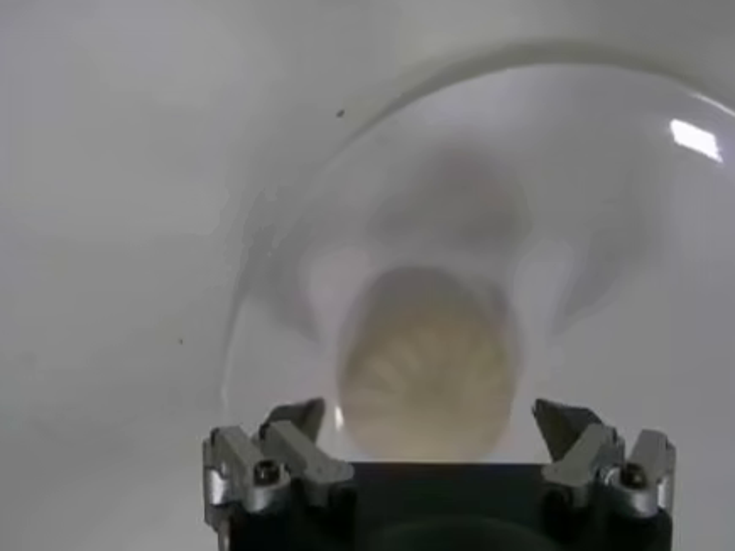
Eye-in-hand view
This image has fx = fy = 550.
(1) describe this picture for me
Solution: a robot gripper is hovering over a pale, round, pleated-looking item on a shiny white dish that sits on a white surface.
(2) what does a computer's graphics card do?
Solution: it handles the work of drawing images and video for the screen.
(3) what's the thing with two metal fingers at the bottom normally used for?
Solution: it's used for grabbing and holding objects.
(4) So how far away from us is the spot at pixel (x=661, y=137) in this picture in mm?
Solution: 243 mm
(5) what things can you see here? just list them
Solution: a gripper, a pale round ridged item, a white plate or bowl, a white surface
